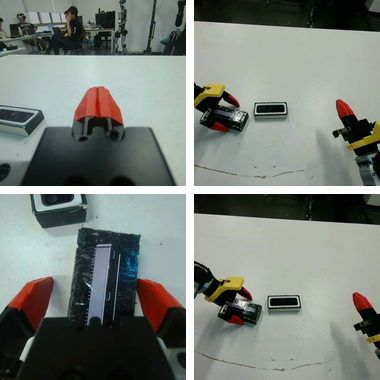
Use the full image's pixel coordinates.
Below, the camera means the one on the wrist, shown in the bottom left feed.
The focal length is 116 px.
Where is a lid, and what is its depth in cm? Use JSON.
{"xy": [104, 283], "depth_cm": 9.6}
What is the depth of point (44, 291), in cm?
10.2
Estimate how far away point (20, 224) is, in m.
0.124
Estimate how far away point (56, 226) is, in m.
0.124
